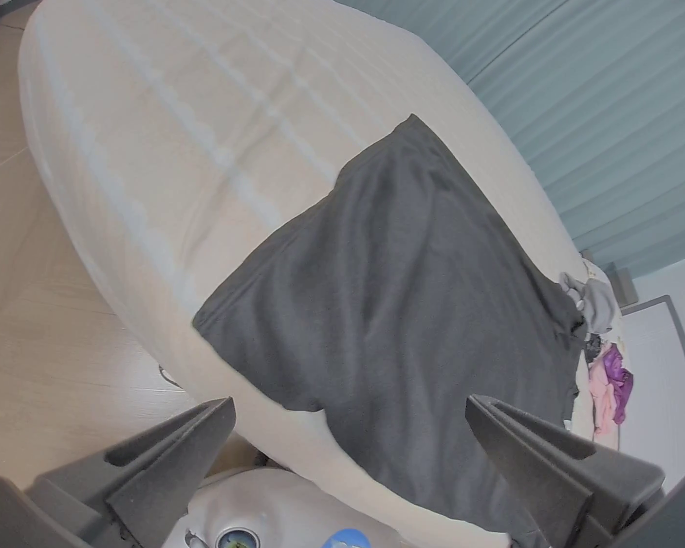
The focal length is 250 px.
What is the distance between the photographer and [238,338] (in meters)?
0.13

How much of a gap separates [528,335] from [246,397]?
1.239 ft

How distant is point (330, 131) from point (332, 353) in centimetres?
22.0

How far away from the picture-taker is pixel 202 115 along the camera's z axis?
17.2 cm

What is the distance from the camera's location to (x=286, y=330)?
147mm

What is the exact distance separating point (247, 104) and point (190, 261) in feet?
0.52

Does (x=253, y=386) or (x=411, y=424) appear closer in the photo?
(x=253, y=386)

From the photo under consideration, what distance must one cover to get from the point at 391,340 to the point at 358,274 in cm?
5.6

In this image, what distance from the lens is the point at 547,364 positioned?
0.33 meters

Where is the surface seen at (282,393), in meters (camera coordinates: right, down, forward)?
(-0.035, 0.069, 0.136)

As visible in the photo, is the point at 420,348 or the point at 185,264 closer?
the point at 185,264

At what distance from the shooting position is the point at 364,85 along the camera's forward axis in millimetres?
332

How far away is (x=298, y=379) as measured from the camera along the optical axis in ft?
0.46

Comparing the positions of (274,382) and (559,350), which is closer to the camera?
(274,382)

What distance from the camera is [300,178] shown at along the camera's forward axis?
203mm

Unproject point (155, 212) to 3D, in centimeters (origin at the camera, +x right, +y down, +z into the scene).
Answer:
(-11.8, -3.9, 13.7)

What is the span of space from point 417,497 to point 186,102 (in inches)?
14.39

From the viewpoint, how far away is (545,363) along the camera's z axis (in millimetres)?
323

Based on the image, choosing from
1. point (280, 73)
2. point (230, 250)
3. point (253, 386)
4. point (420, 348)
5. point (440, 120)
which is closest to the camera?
point (253, 386)

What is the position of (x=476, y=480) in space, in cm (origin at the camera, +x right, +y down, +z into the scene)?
(12.3, 19.1, 17.3)

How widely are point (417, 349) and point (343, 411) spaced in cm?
8.0

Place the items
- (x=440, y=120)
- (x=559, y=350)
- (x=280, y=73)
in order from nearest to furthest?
(x=280, y=73), (x=559, y=350), (x=440, y=120)

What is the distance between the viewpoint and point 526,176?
819mm
